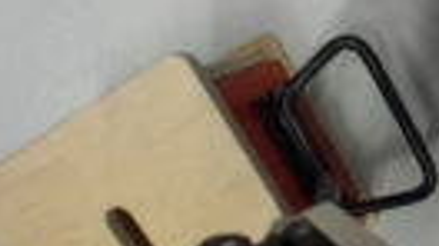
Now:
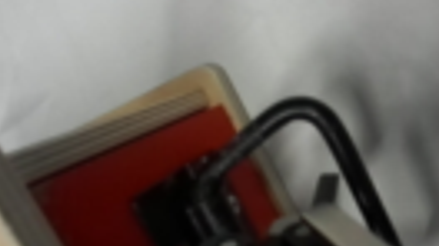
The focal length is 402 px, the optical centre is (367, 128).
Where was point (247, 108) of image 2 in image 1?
[293, 61]
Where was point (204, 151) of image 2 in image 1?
[276, 85]
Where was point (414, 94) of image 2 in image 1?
[411, 39]
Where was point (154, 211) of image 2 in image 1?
[261, 112]
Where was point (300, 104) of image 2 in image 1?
[344, 39]
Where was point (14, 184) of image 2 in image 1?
[206, 79]
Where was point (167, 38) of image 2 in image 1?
[234, 17]
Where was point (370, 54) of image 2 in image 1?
[380, 14]
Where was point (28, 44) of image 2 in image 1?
[123, 32]
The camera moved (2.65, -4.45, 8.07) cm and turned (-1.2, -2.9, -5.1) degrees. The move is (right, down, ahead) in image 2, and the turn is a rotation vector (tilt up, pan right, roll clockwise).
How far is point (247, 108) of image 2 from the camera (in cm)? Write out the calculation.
In image 1: (293, 61)
Lens distortion: small
Corrected for the turn = (293, 61) rotated by (1.2, 2.9, 5.1) degrees = (320, 47)
Shift in x = 320 - 247 = 73 px
Pixels from centre = 320 - 367 = -47 px
Depth = (focal length × move right - pixels from centre × move ahead) / shift = (402 × 2.65 - (-47) × 8.07) / 73 = (1065.3 - (-379.29)) / 73 = 1444.59 / 73 = 19.8 cm
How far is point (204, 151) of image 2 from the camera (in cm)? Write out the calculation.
In image 1: (276, 85)
Lens distortion: small
Corrected for the turn = (276, 85) rotated by (1.2, 2.9, 5.1) degrees = (301, 70)
Shift in x = 301 - 204 = 97 px
Pixels from centre = 301 - 367 = -66 px
Depth = (focal length × move right - pixels from centre × move ahead) / shift = (402 × 2.65 - (-66) × 8.07) / 97 = (1065.3 - (-532.62)) / 97 = 1597.92 / 97 = 16.5 cm
